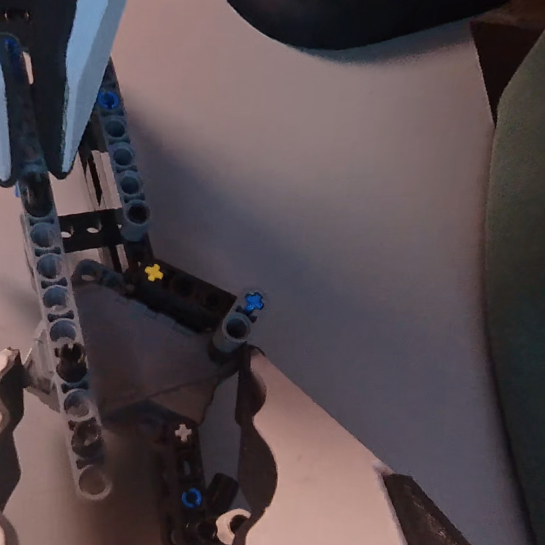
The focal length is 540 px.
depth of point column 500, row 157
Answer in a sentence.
In camera coordinates, point column 500, row 157 has a depth of 0.280 m.
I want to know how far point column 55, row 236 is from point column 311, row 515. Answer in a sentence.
Measured point to point, point column 55, row 236 and point column 311, row 515 are 0.083 m apart.
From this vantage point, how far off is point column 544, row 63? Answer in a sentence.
From the lens, point column 544, row 63 is about 0.285 m away.
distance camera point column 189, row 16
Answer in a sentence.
The estimated depth of point column 189, row 16 from the camera is 0.271 m.
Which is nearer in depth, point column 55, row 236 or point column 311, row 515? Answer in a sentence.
For point column 55, row 236 versus point column 311, row 515, closer to the camera is point column 311, row 515.
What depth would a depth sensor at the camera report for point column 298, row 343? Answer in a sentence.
Point column 298, row 343 sits 0.201 m from the camera.
